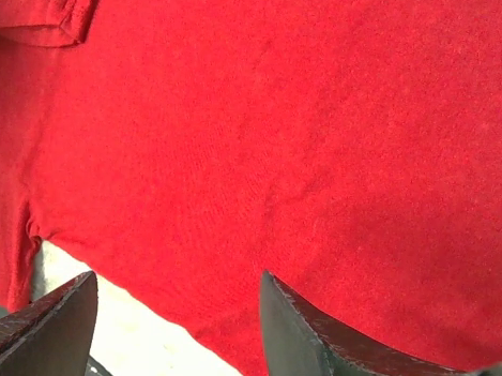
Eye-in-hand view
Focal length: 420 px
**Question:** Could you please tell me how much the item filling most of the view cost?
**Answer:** Sorry, I can't tell its price.

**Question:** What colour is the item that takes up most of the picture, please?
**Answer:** Bright red.

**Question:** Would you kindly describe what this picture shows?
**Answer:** A large piece of red fabric lies spread over a pale surface, with two dark gripper fingers visible along the bottom edge.

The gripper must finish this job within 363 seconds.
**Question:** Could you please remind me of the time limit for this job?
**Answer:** The time limit is 363 seconds.

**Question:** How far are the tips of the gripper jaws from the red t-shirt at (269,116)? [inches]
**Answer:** 5

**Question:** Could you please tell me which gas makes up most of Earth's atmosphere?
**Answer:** Nitrogen makes up most of Earth's atmosphere.

